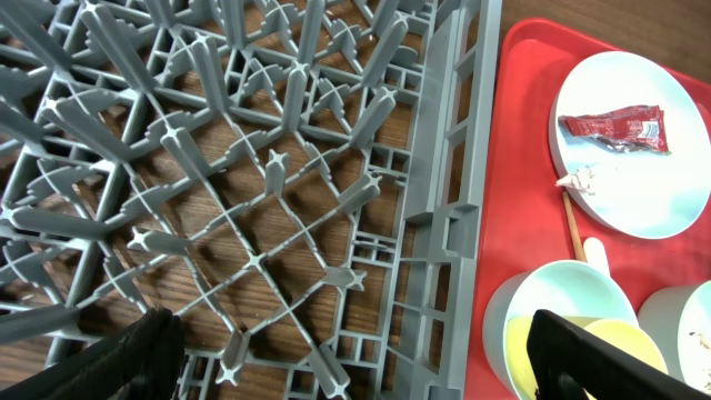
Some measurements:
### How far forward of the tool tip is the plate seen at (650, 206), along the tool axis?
242 mm

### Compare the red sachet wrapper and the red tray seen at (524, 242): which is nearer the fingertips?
the red tray

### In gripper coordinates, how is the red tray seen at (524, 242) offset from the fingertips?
147 mm to the right / 99 mm down / 196 mm forward

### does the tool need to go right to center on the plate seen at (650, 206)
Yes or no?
yes

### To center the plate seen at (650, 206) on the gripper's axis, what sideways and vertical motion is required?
289 mm to the right / 86 mm down

